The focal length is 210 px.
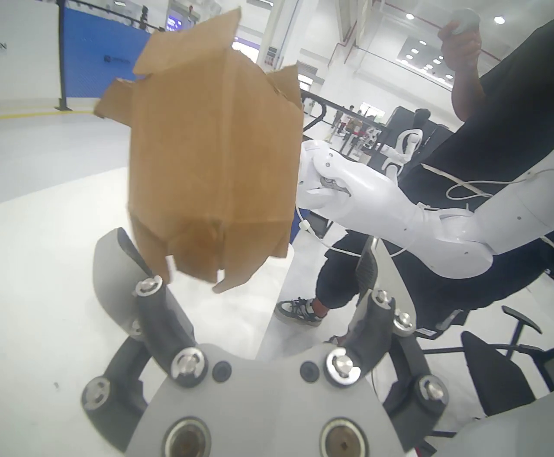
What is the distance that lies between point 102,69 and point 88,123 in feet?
2.651

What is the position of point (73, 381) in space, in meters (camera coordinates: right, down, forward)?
(-0.242, 0.189, 0.232)

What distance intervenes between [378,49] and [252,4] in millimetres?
3606

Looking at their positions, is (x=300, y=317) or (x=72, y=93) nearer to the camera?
(x=300, y=317)

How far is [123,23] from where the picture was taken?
2286mm

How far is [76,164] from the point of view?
1617mm

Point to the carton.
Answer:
(211,172)

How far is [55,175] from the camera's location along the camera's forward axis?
1439mm

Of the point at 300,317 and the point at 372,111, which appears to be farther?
the point at 372,111

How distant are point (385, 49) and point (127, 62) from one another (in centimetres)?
649.2

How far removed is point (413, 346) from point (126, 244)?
0.129m

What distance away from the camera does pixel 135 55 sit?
260.8 cm

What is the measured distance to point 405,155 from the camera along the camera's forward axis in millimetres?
2531

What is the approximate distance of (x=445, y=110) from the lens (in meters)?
5.045

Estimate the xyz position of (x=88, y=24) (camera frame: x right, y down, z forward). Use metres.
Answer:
(-1.966, -2.227, 1.960)

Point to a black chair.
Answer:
(497,358)

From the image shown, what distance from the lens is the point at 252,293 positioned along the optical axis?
44.2 centimetres

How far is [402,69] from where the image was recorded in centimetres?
534.0
